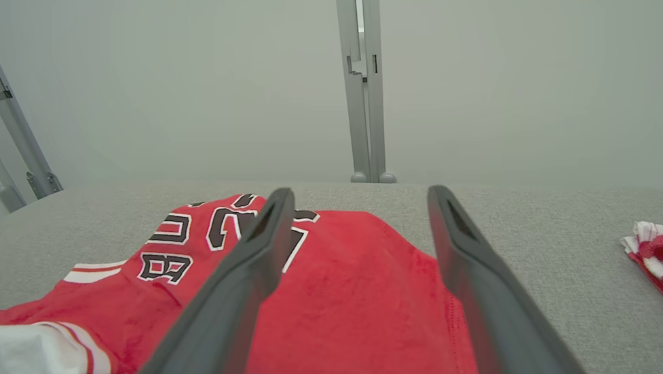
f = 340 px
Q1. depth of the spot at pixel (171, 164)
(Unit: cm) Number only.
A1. 92.8

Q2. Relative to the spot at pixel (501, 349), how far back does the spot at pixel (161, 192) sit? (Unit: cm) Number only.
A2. 45.4

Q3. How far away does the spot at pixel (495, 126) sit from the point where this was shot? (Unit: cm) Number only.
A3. 65.5

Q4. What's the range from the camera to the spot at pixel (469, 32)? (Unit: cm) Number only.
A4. 59.0

